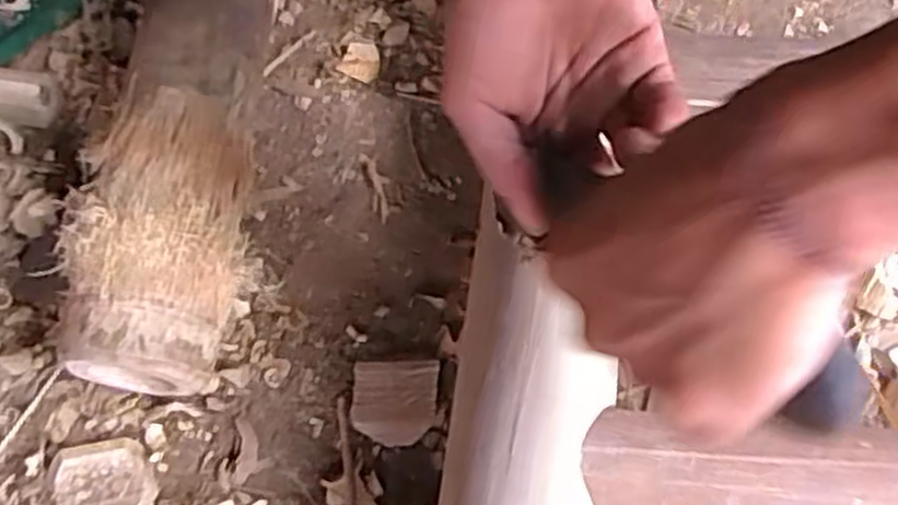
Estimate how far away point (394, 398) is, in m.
0.443
